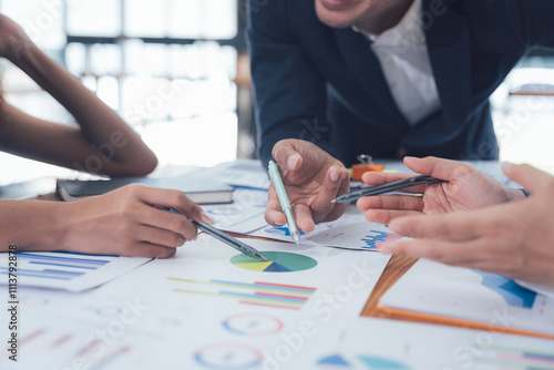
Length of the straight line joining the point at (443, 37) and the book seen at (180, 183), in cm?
49.1 cm

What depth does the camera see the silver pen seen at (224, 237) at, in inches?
33.0 in

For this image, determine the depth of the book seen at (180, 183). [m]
1.165 m

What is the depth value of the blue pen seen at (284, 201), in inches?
36.8 in

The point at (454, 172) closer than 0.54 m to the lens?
no

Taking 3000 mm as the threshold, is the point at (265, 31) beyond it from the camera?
no

